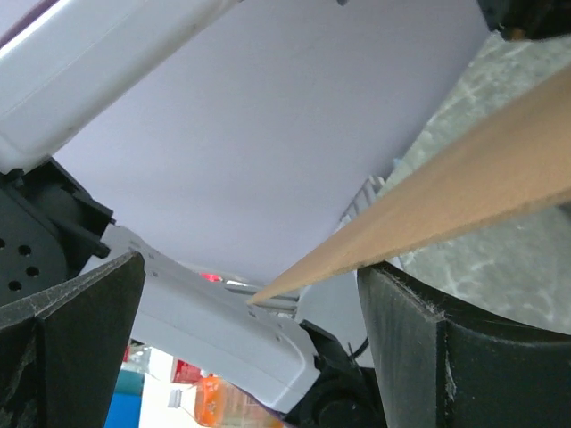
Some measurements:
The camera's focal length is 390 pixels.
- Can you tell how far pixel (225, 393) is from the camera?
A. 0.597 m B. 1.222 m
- A. 0.597 m
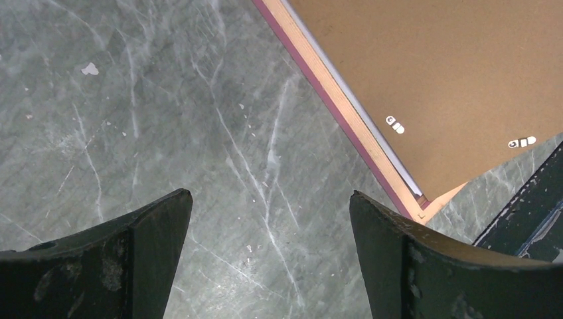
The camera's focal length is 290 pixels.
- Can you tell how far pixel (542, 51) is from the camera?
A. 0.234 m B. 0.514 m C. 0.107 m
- A. 0.234 m
